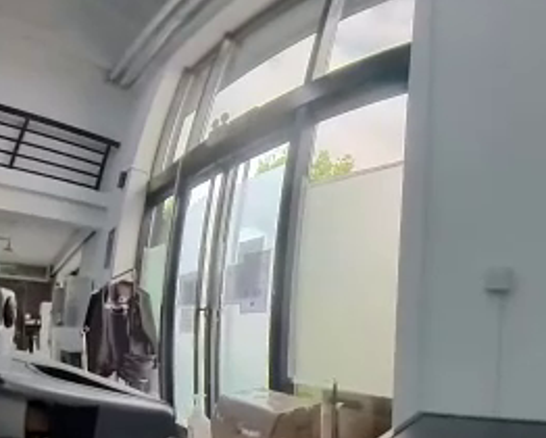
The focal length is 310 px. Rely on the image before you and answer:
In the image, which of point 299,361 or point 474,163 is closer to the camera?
point 474,163

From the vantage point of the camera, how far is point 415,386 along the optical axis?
871mm

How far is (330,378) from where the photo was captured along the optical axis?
5.056 ft

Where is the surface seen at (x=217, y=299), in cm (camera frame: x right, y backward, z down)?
(-43.2, -249.3, 57.6)

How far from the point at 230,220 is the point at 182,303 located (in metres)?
0.884

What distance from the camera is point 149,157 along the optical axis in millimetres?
4399

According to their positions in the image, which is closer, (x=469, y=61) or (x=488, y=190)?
(x=488, y=190)

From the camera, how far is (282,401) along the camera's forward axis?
1351mm

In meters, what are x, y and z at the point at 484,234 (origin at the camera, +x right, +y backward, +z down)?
(0.670, -0.900, 0.008)

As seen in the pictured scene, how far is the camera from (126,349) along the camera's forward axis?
2776 millimetres

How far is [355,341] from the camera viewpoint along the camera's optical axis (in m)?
1.484

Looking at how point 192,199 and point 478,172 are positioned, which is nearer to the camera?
point 478,172

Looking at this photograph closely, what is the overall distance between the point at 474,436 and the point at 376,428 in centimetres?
138.3

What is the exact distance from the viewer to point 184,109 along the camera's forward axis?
4.441 metres

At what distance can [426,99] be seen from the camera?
4.196 feet

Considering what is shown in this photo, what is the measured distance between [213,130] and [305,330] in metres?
2.113

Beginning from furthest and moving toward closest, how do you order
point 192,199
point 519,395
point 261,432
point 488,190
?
point 192,199
point 261,432
point 488,190
point 519,395

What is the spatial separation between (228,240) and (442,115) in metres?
1.833

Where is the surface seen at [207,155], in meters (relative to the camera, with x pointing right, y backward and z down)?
(-0.590, -3.182, -0.570)

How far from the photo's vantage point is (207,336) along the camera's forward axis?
246.4 centimetres

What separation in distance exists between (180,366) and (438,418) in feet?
8.787

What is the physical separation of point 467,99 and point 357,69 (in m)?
1.042

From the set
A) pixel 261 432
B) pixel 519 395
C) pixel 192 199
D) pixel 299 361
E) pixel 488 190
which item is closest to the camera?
pixel 519 395
